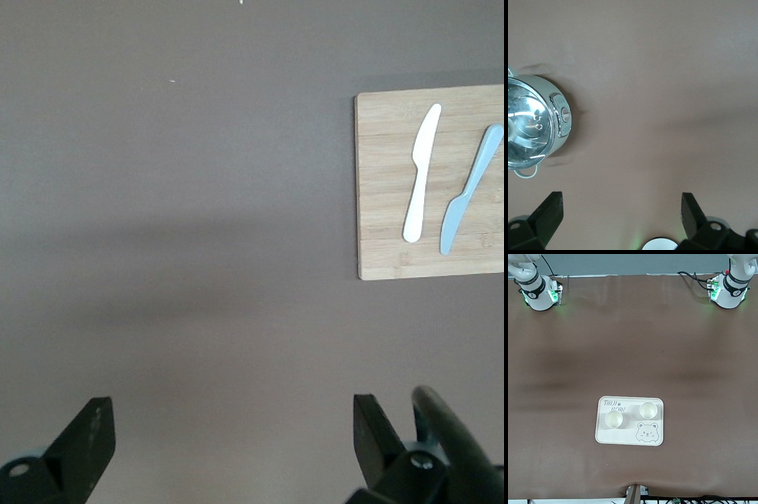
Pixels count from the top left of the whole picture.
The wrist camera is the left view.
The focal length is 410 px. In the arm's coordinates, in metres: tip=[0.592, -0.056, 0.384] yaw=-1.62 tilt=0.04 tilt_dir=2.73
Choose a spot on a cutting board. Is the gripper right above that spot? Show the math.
Cutting board: at (383, 188)
Spot straight below the gripper: (253, 253)
Offset right in the picture ≈ 0.166 m
Offset up in the picture ≈ 0.084 m
Picture right, in the arm's axes = (cos(yaw), sin(yaw)) = (cos(-1.62), sin(-1.62)) = (-0.049, -0.999)
Picture up, in the arm's axes = (-sin(yaw), cos(yaw)) = (0.999, -0.049)
Move = offset right × picture right + offset up × picture up = 0.166 × (-0.049, -0.999) + 0.084 × (0.999, -0.049) = (0.076, -0.170) m
Goal = tip + move = (0.592, -0.056) + (0.076, -0.170) = (0.668, -0.226) m
Distance to move = √(0.076² + (-0.170)²) = 0.186 m
Lined up (within 0.02 m)? 0.186 ≥ 0.02, so no
